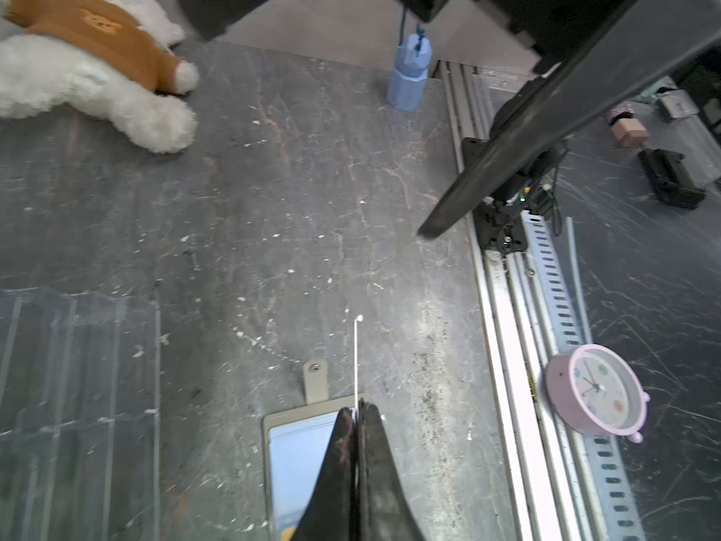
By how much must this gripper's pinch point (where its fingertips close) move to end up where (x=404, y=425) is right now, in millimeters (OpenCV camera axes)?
(45, 99, 215)

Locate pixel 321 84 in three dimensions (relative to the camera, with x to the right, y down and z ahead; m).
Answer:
(-0.070, -0.311, 0.526)

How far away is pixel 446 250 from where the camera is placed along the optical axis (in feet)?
1.36

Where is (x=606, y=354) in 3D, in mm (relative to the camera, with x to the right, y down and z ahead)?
(274, 86, 342)

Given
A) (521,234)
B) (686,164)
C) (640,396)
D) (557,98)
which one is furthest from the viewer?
(686,164)

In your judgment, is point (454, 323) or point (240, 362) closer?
point (240, 362)

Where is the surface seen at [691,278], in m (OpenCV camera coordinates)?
(0.494, 0.010, 0.456)

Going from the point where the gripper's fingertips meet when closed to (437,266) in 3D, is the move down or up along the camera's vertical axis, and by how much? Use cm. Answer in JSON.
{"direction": "up", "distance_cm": 5.3}

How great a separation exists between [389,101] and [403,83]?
4.5 cm

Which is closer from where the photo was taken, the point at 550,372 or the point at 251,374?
the point at 251,374

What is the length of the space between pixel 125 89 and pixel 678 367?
75.9cm

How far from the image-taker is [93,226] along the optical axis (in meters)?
0.35

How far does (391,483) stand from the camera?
2.69 inches

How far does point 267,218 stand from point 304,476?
0.27 metres

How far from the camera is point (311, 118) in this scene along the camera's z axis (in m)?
0.48

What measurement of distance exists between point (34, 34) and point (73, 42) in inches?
1.26

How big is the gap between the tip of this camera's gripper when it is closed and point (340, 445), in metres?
0.02

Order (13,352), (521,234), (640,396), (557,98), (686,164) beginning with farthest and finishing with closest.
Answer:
1. (686,164)
2. (521,234)
3. (640,396)
4. (13,352)
5. (557,98)

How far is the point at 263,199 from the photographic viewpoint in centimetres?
40.3

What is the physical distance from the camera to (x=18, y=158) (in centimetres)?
37.0

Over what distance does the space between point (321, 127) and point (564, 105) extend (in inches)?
18.22

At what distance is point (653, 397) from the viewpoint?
0.37m

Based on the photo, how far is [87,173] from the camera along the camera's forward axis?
1.235ft

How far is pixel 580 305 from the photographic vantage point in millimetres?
405

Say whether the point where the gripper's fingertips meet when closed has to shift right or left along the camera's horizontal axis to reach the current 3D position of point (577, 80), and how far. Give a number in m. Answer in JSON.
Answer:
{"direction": "right", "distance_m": 0.049}

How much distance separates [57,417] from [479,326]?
1.404ft

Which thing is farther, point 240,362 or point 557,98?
point 240,362
